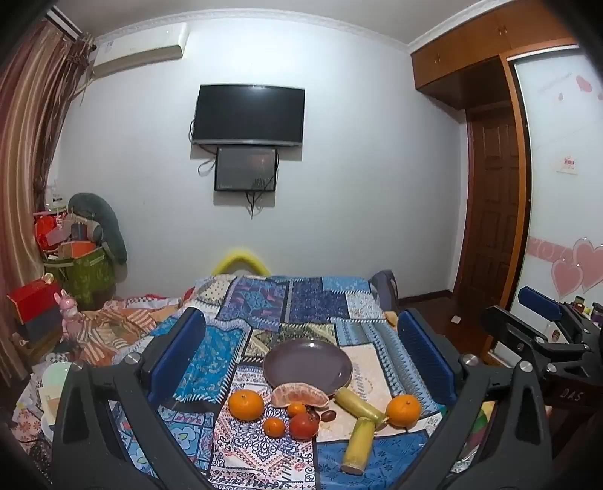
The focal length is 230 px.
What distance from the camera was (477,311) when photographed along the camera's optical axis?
1.653 metres

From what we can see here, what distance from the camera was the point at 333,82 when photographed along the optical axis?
143.0cm

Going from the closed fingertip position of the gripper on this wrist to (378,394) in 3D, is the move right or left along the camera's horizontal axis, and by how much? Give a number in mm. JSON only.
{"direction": "right", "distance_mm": 156}

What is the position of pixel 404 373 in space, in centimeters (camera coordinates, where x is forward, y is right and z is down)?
(43.9, 23.9, 30.3)

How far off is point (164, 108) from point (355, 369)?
1.795 m

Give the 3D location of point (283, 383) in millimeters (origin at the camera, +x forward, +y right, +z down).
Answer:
(408, -39, 285)

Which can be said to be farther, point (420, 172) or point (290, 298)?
point (420, 172)

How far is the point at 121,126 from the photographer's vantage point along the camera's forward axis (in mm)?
1134

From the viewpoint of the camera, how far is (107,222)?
3.725ft

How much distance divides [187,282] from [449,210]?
2.383 metres

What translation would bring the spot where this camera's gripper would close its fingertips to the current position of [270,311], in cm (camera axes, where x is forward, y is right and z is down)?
(58.0, -10.2, 18.2)

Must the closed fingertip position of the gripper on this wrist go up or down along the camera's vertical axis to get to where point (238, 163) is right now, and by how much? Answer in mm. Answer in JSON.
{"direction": "up", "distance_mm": 537}

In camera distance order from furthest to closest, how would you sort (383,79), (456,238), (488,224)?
(456,238), (488,224), (383,79)

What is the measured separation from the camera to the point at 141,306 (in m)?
0.817

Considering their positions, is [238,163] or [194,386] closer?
[194,386]

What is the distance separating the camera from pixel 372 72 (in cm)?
147.0

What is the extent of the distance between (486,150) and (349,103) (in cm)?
140.7

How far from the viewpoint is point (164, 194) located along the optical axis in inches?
52.72

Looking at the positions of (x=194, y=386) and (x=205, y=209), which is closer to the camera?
(x=194, y=386)

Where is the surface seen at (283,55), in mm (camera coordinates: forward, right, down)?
(1300, -138, -1396)

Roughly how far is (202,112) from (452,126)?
225.0cm

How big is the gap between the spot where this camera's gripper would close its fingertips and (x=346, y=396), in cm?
34.1

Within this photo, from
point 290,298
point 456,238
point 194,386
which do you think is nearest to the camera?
point 194,386

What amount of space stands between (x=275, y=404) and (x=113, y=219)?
155.6 cm

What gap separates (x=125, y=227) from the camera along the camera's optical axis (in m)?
1.288

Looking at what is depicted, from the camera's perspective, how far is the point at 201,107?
1.217 m

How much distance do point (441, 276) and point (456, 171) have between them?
3.563 ft
